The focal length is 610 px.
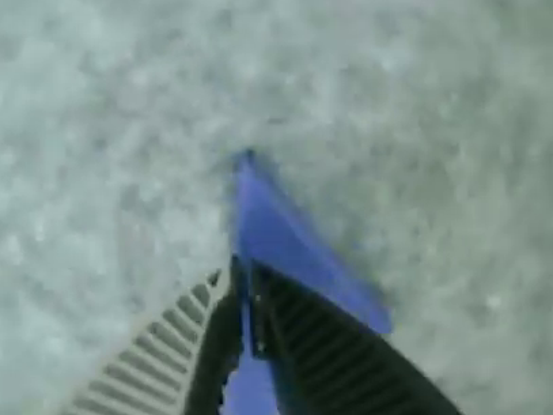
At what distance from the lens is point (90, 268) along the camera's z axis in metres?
0.12

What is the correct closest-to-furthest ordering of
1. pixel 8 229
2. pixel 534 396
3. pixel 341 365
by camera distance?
pixel 341 365 < pixel 8 229 < pixel 534 396

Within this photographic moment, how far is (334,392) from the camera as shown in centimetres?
9.1

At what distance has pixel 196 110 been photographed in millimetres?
111

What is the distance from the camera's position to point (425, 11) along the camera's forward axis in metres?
0.11

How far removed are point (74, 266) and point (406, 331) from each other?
71mm

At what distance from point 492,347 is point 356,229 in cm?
4.5

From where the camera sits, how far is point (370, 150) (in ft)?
0.38

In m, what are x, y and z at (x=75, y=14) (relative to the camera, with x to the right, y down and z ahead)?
(-0.033, -0.032, 0.104)

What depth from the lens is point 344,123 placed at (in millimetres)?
115

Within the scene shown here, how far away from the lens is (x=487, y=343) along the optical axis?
5.41 inches

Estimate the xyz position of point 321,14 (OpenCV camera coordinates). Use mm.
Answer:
(8, -33, 106)

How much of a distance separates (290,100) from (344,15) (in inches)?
0.69

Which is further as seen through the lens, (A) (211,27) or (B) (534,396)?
(B) (534,396)

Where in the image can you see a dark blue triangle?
(279, 233)

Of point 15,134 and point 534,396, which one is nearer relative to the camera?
point 15,134

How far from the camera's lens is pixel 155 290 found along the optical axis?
5.00 inches
